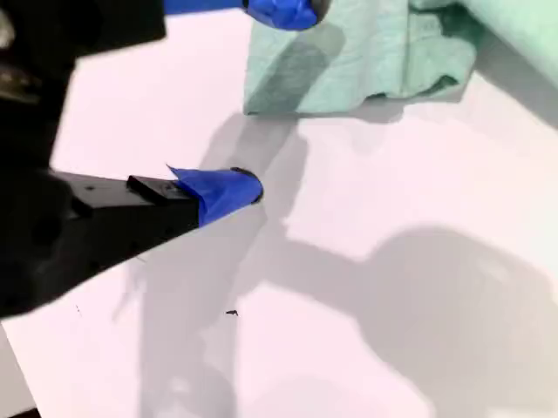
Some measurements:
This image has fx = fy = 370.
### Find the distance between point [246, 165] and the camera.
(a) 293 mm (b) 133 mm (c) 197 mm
b

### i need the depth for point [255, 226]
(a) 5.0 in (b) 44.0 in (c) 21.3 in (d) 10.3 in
a

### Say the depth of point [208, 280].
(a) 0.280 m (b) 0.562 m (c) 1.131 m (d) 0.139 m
d

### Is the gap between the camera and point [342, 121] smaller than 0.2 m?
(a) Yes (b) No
a

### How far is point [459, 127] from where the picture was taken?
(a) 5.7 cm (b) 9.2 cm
b

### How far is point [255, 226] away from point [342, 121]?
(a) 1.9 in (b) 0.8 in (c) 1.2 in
a

